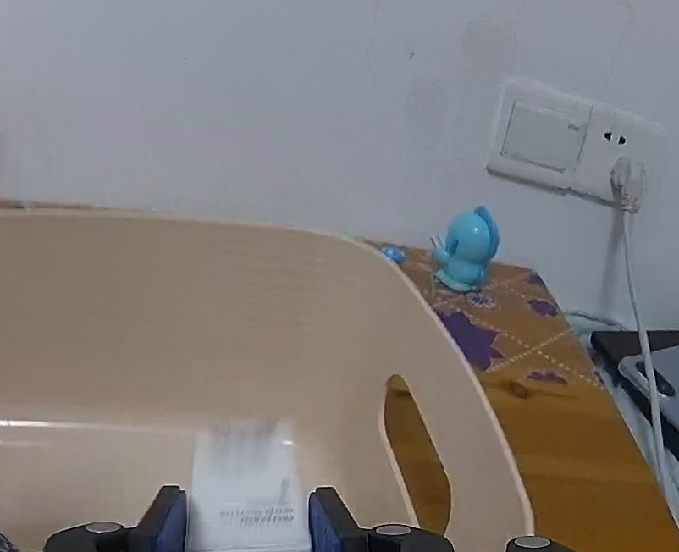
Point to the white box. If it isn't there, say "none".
x=246, y=505

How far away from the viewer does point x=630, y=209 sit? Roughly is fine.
59 cm or so.

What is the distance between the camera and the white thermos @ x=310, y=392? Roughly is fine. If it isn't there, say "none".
none

